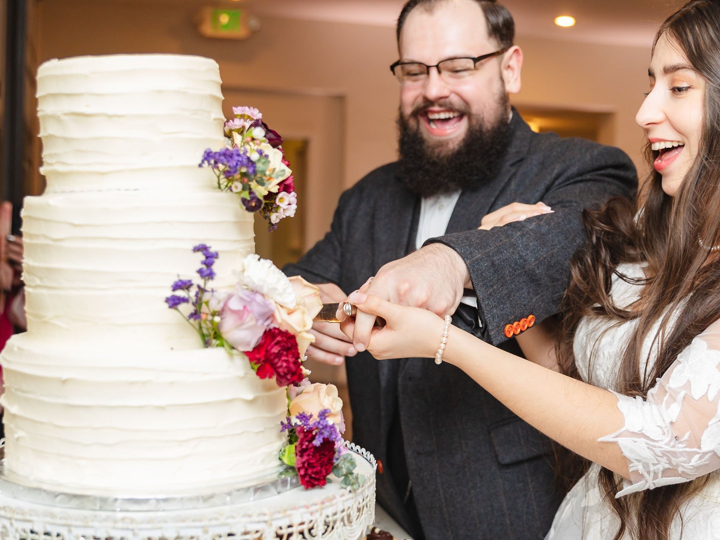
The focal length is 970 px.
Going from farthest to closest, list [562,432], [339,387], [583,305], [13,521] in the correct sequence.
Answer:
[339,387] → [583,305] → [562,432] → [13,521]

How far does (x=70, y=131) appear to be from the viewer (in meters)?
1.23

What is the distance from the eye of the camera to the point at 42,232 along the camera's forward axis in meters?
1.23

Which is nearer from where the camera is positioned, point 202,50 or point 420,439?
point 420,439

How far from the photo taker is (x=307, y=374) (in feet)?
4.29

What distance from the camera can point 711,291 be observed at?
61.2 inches

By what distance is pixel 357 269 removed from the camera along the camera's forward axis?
2508 millimetres

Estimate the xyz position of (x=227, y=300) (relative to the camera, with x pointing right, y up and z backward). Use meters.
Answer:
(-0.16, -0.04, -1.18)

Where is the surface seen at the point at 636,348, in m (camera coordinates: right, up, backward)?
(0.48, -0.14, -1.67)

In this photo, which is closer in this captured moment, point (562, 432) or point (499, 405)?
point (562, 432)

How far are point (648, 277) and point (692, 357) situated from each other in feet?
1.31

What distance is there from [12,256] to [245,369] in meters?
1.96

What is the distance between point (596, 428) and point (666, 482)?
0.15 metres

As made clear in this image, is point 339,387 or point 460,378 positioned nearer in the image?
point 460,378

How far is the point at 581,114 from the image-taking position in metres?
9.60

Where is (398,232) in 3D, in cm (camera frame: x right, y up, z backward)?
(10, 10, -247)

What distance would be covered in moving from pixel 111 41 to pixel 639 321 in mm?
7238

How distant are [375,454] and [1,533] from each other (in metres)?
1.28

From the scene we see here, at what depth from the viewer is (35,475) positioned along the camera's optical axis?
1.24m

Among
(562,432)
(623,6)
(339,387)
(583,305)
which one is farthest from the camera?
(339,387)

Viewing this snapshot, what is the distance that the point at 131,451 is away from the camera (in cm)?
118

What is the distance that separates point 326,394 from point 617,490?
68cm

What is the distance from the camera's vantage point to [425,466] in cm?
220
